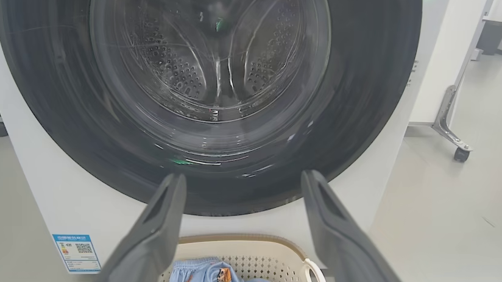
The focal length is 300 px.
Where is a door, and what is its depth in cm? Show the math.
Pixel: (365, 67)
Edges: (8, 65), (411, 65)
Size in pixels = 411 - 8 = 403 px
Actual size ~ 46.8 cm
Depth = focal length * actual size / size in pixels = 300 * 46.8 / 403 = 34.8 cm
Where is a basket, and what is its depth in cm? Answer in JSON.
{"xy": [298, 268], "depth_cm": 49.0}
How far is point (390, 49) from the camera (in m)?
0.35
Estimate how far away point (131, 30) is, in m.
0.38
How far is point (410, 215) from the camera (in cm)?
82.7
